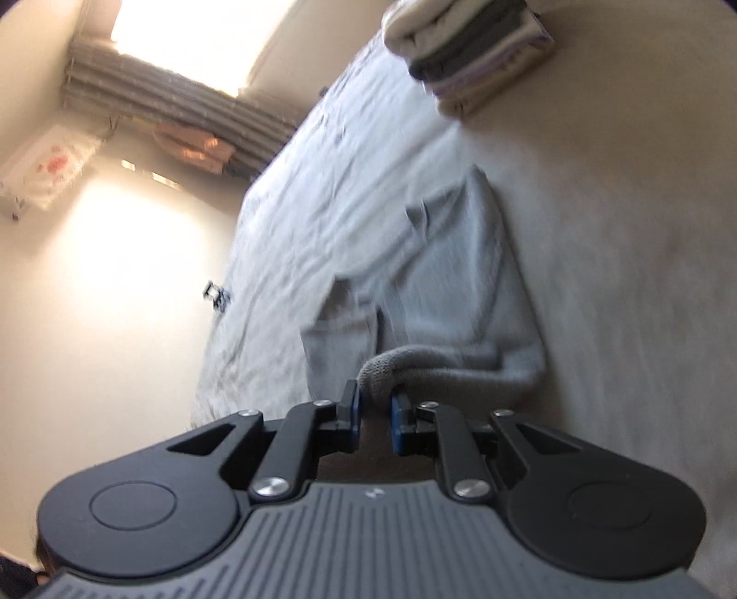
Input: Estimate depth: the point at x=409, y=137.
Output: Looks like 49.7 cm.
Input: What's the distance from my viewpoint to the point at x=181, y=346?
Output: Close to 182.7 cm.
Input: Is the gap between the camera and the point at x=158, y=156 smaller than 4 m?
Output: Yes.
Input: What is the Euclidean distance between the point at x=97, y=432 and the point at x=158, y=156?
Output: Somewhere around 211.3 cm.
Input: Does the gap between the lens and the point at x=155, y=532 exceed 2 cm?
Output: Yes.
